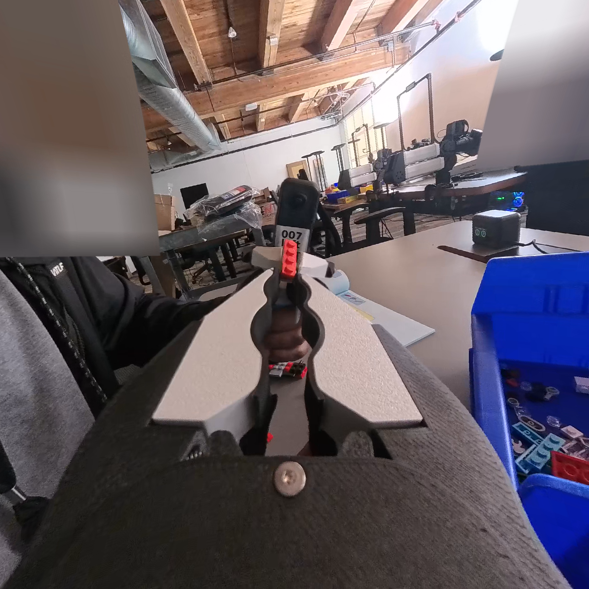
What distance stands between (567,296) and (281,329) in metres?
0.24

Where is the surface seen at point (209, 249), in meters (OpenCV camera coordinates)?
(-0.848, -0.442, 2.644)

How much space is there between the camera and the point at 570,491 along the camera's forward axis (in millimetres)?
81

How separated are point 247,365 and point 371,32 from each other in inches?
278.34

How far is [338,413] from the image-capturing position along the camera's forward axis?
6.8 centimetres

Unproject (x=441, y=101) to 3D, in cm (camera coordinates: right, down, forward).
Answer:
(249.0, -328.1, 460.2)

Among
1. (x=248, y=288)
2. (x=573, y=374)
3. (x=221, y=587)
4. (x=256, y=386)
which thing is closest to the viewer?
(x=221, y=587)

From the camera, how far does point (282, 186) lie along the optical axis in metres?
0.29

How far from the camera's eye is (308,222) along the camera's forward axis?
12.09 inches

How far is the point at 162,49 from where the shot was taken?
2.81 m

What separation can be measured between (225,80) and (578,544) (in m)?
6.10

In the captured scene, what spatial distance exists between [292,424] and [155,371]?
0.701 ft

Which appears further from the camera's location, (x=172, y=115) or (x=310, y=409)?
(x=172, y=115)

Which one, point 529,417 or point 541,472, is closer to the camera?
point 541,472

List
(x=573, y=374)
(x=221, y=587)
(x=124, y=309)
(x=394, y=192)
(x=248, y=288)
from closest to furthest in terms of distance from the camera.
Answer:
1. (x=221, y=587)
2. (x=248, y=288)
3. (x=573, y=374)
4. (x=124, y=309)
5. (x=394, y=192)

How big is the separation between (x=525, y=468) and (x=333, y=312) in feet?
0.60

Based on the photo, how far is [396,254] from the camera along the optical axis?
2.070 ft

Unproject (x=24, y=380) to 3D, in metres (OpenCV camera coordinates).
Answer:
(-0.234, 0.075, 0.227)

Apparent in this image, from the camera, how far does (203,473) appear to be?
50 millimetres

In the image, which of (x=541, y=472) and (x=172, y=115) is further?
(x=172, y=115)

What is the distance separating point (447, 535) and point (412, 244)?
70.1 cm

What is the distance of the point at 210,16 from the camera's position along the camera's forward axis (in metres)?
3.63

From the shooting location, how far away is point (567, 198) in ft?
3.46
